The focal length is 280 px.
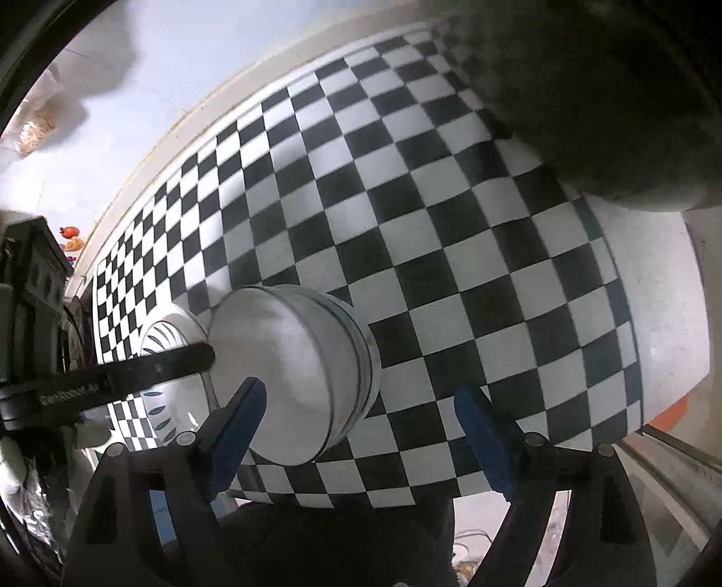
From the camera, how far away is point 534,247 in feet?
0.559

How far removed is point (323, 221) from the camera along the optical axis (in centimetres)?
21.8

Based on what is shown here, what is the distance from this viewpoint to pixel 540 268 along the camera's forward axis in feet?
0.554

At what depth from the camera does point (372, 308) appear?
203mm

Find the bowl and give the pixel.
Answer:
[289,375]

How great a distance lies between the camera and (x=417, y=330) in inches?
7.60

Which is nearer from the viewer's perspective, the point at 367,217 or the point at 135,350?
the point at 367,217

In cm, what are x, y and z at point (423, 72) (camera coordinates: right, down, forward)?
(5.1, -21.1, 19.6)

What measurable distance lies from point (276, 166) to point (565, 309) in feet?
0.892

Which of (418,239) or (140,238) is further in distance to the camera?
(140,238)

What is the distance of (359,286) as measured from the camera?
0.207 m

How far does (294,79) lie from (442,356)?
32.5 centimetres

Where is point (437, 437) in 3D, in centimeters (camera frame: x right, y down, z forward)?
(5.0, 10.2, 18.3)

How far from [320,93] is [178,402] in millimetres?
365

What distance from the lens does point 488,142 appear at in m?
0.181

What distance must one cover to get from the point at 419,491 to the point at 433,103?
0.321 metres

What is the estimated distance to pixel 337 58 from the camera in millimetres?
226

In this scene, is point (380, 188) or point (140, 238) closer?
point (380, 188)
